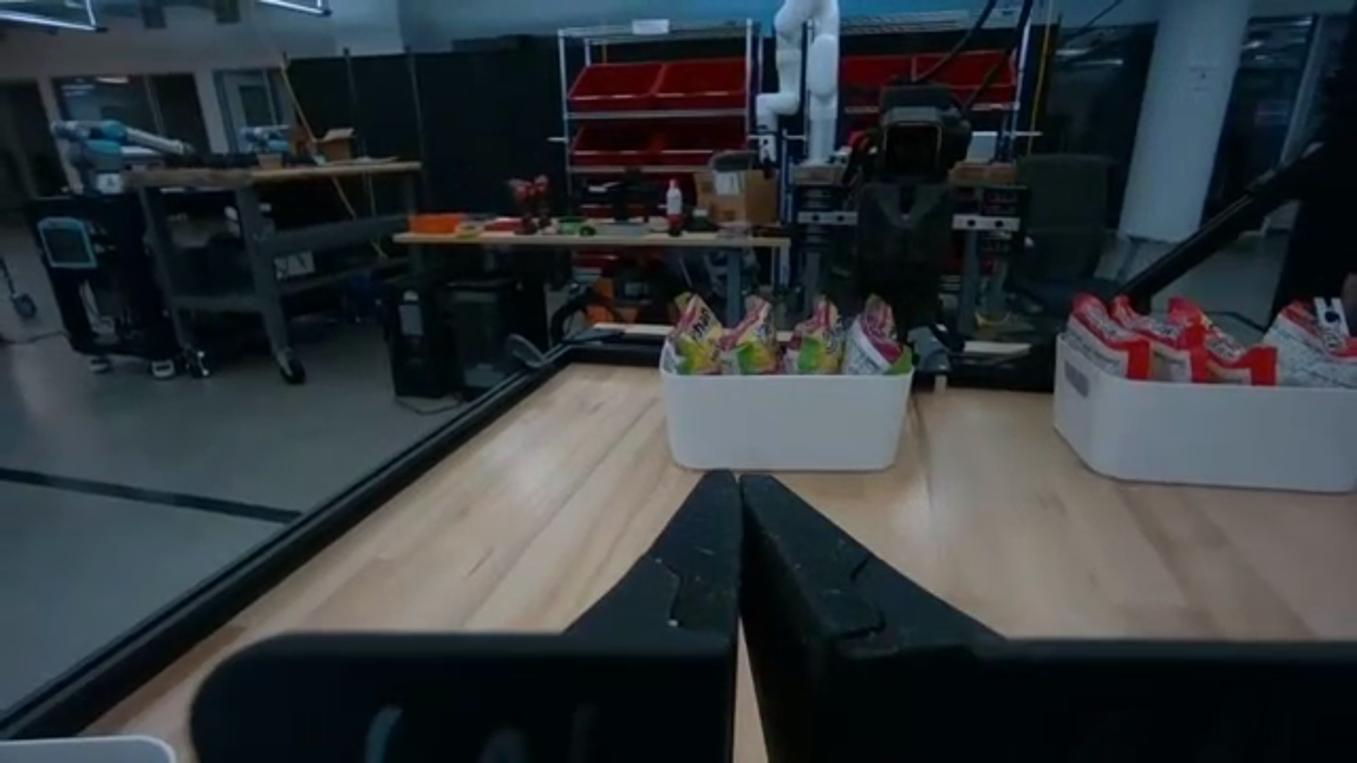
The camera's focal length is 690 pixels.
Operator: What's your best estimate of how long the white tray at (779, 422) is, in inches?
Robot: Approx. 7.1 inches
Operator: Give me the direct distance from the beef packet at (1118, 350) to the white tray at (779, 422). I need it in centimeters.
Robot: Approx. 25.4 centimeters
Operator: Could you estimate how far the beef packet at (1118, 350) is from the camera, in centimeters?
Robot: Approx. 50.1 centimeters
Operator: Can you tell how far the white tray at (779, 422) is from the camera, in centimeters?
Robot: Approx. 52.7 centimeters
